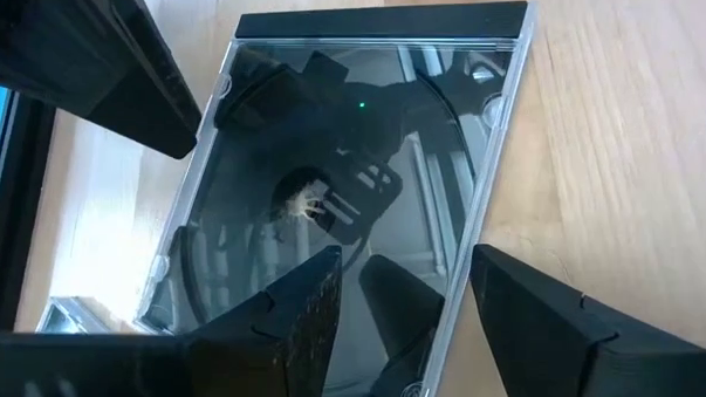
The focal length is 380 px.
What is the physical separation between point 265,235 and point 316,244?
22 mm

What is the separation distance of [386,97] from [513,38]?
0.140 ft

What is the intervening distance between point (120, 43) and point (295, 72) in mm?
58

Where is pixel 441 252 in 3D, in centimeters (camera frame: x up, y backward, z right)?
(-1.6, -11.0, 2.6)

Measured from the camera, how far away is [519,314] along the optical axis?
7.7 cm

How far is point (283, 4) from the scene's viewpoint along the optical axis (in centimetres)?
16.5

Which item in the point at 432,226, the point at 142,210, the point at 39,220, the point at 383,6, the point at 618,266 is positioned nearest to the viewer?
the point at 618,266

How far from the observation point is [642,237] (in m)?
0.09

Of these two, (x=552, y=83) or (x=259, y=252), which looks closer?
(x=552, y=83)

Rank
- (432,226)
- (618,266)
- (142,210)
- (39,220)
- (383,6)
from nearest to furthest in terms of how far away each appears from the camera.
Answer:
(618,266) < (432,226) < (383,6) < (142,210) < (39,220)

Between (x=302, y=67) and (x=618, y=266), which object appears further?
(x=302, y=67)

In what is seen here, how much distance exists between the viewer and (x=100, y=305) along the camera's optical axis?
18.1 cm

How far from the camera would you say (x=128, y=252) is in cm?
17.9

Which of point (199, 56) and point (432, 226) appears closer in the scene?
point (432, 226)

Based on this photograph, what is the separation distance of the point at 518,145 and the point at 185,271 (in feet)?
0.43

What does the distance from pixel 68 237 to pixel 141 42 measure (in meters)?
0.13

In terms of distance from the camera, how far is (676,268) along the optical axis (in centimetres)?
8.4

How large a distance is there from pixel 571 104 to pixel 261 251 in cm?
11.0

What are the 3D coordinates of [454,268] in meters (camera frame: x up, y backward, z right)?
(-0.020, -0.108, 0.029)

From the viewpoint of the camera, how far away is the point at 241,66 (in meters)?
0.16

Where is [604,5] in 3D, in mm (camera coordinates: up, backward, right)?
(55, -104, 71)

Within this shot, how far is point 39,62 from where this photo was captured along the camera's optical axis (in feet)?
0.37

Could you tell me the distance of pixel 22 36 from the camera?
108 mm
